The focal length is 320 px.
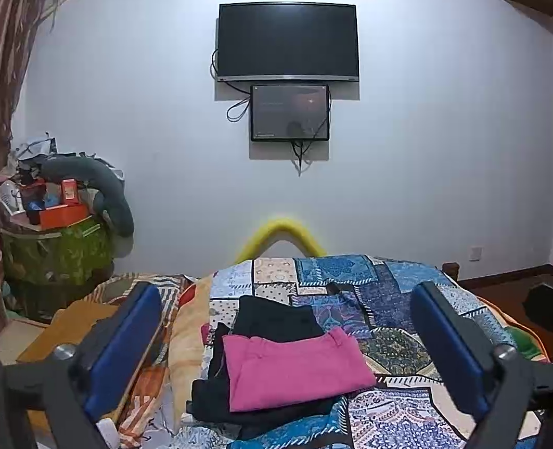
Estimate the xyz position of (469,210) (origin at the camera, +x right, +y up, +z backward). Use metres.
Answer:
(1.203, 0.066, -1.742)

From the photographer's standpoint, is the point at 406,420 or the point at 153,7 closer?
the point at 406,420

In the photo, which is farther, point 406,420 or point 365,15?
point 365,15

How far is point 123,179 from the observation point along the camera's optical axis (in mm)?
1636

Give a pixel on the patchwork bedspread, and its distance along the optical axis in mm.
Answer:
[393, 438], 343 mm

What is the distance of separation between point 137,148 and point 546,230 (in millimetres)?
2880

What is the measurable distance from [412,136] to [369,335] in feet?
4.342

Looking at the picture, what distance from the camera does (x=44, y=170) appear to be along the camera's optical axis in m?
1.424

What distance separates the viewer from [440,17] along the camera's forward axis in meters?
1.428

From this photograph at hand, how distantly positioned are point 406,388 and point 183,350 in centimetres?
49.7

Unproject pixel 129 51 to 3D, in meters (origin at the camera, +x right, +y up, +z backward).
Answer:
(-0.849, 0.959, -1.482)

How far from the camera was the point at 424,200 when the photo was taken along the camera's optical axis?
1719 millimetres

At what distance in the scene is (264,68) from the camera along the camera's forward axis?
57.57 inches

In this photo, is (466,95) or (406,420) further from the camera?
(466,95)

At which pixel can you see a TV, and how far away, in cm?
(287, 40), 142.4 cm

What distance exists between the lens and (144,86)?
153.9 cm

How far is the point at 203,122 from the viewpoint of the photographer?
159.9 centimetres

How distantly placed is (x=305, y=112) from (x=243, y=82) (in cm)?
36.3

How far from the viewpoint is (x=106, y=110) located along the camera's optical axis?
156.5cm
